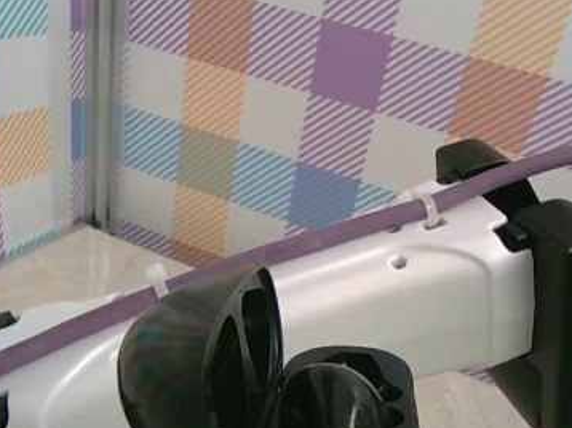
**Question:** Depth estimate for point (166, 312), please. Use millimetres. Number only.
**Answer:** 78

**Question:** how far away is point (429, 224) from the camera in this shot
Use millimetres. Number only.
**Answer:** 217

**Question:** Work out which of point (414, 50) and point (405, 339) is closer to the camera.
**Answer:** point (405, 339)

**Question:** Guess how far point (328, 265) is from the lens. Use millimetres. Number only.
**Answer:** 209

**Question:** Of point (147, 221) and point (37, 88), which one is farther from the camera?
**Answer:** point (147, 221)

**Question:** How far is point (147, 221) to point (37, 88) in millimetres? Number only.
**Answer:** 243

**Question:** Estimate the distance that separates point (328, 265) and point (405, 339). Use millimetres. Number only.
**Answer:** 36

